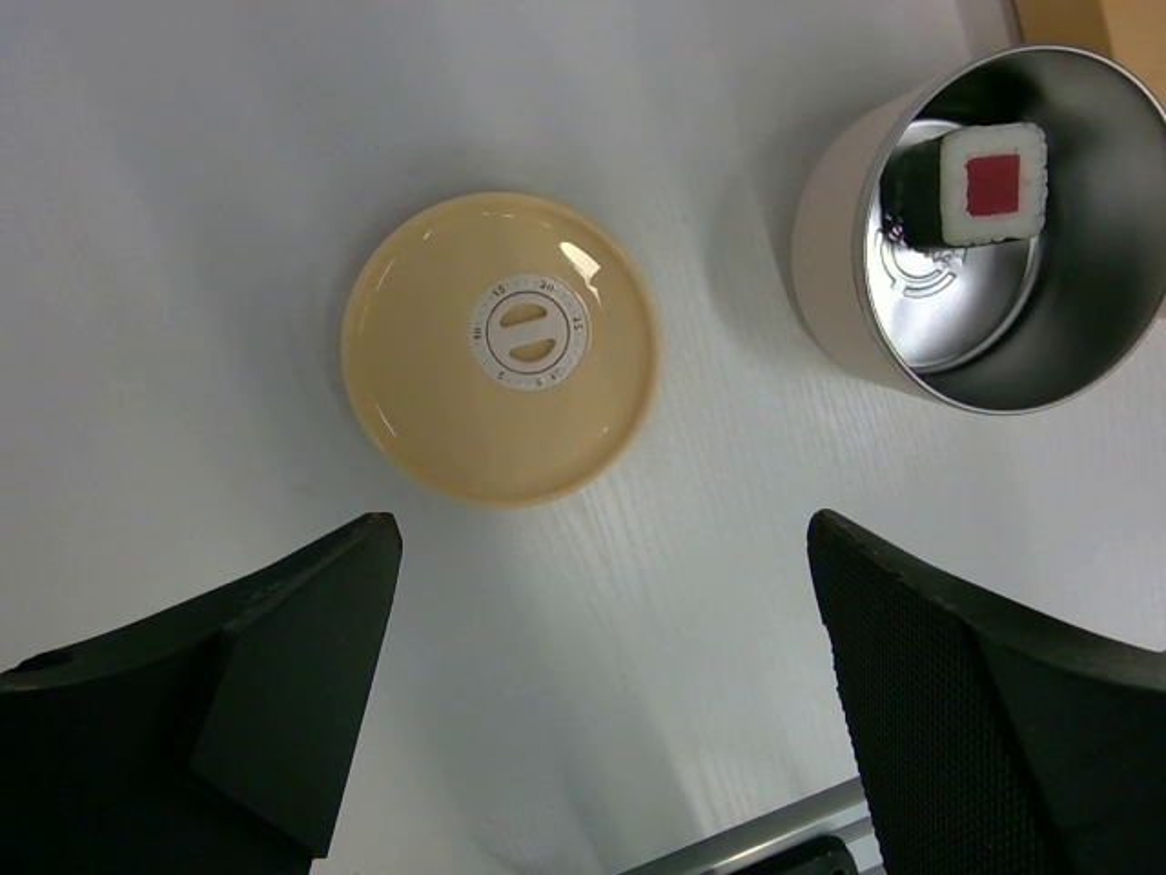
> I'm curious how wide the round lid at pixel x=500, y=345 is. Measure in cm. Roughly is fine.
11 centimetres
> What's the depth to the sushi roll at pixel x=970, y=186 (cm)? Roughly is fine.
25 centimetres
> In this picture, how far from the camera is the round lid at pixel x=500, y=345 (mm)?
258 millimetres
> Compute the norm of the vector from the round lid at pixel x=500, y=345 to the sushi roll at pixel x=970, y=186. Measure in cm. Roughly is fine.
18 centimetres
